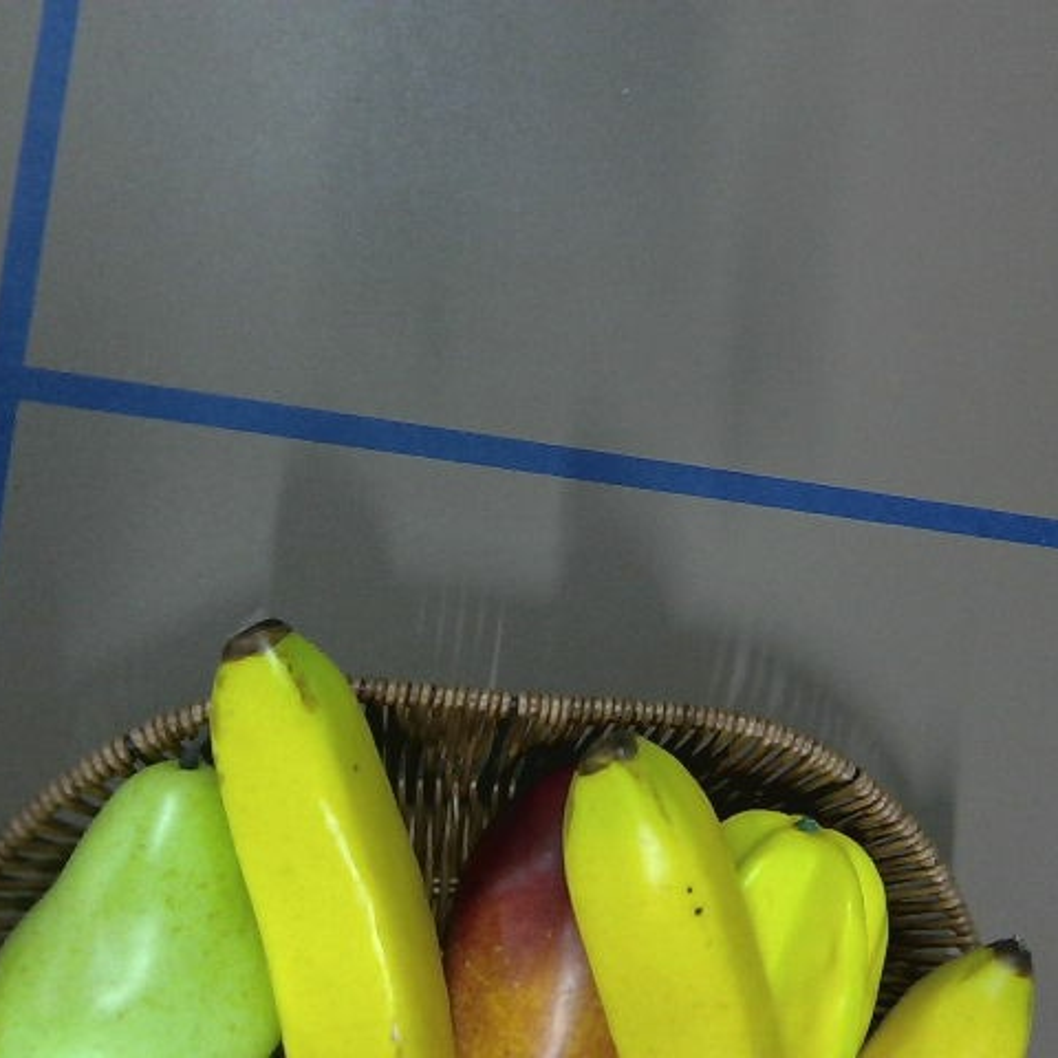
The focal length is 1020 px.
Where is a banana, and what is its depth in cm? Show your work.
Location: (333, 880)
Opposite edges: (242, 868), (404, 827)
Apparent span = sqrt((404 - 242)**2 + (868 - 827)**2) = 167 px
Physical span ~ 4.0 cm
Distance = focal length * physical span / apparent span = 1020 * 4.0 / 167 = 24.4 cm
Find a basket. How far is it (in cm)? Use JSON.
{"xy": [459, 748], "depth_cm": 30.4}
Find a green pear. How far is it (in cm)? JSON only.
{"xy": [137, 959], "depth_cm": 24.3}
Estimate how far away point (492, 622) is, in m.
0.33
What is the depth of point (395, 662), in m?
0.32
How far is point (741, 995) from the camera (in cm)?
23.0
